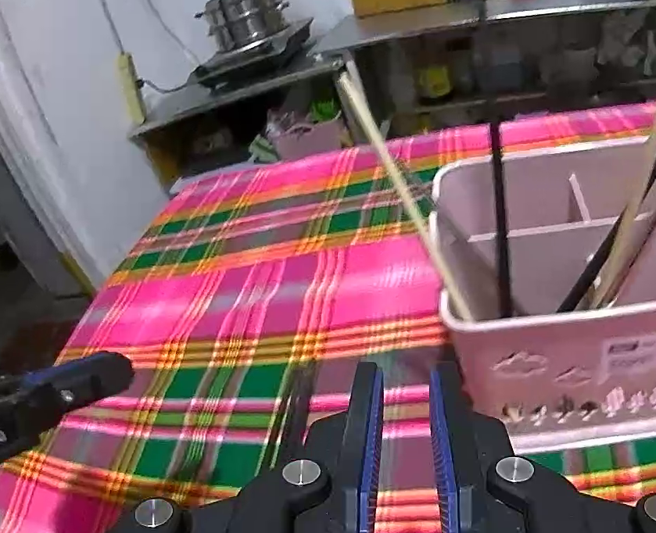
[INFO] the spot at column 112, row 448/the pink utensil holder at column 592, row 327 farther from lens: the spot at column 112, row 448
